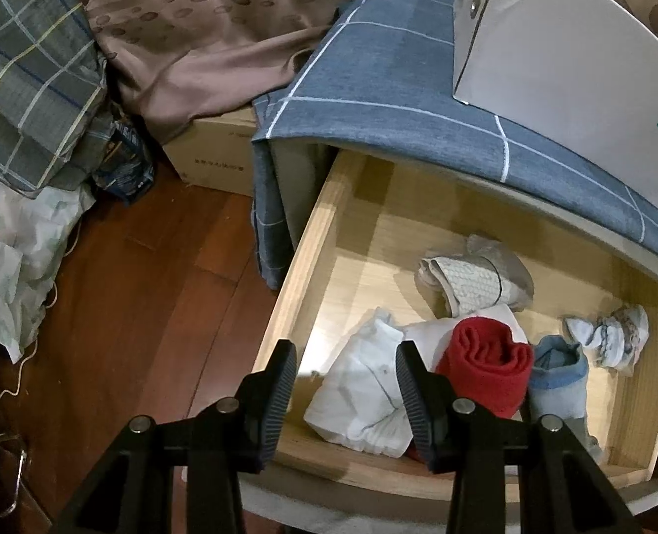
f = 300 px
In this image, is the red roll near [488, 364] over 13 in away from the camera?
no

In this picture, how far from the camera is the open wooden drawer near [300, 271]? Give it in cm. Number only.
19.5

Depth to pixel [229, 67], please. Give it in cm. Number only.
45.1

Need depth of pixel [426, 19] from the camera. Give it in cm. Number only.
21.1

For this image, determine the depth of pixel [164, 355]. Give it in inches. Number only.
21.6

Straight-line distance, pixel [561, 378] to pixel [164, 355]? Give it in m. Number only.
0.655

